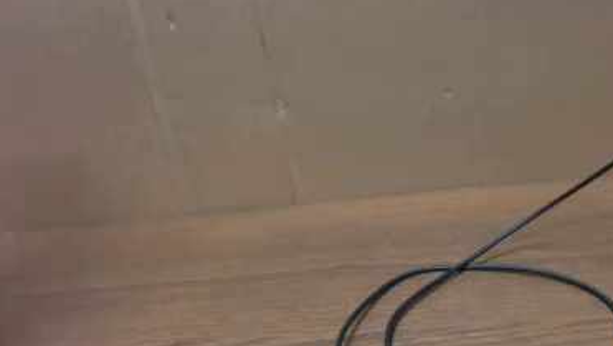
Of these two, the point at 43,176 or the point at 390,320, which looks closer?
the point at 390,320

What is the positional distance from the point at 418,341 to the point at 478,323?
48mm

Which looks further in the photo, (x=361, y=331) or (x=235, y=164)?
(x=235, y=164)

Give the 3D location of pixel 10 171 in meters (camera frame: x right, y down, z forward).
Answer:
(-0.368, 0.000, 0.741)

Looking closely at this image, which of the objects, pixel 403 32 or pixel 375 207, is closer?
pixel 403 32

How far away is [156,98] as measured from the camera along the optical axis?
66.5 centimetres

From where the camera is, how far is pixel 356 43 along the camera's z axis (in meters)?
0.592

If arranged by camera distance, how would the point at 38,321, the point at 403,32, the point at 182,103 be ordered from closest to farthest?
the point at 38,321 → the point at 403,32 → the point at 182,103

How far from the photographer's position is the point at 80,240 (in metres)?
0.697

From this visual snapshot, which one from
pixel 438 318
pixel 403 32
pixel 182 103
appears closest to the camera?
pixel 438 318

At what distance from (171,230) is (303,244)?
0.187 meters

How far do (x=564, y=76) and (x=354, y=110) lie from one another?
23.4cm

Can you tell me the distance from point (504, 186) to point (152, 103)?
0.424m

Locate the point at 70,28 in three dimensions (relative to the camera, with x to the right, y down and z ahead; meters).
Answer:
(-0.259, -0.159, 0.655)

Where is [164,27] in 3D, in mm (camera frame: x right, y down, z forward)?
(-152, -159, 632)

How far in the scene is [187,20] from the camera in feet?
2.048

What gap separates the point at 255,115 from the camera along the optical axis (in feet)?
2.120

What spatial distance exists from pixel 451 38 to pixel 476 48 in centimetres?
2.9

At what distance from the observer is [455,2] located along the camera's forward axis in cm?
55.5

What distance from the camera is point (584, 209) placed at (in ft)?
1.687

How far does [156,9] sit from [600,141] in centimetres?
51.4

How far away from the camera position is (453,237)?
0.516m

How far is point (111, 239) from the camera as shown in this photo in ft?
2.241
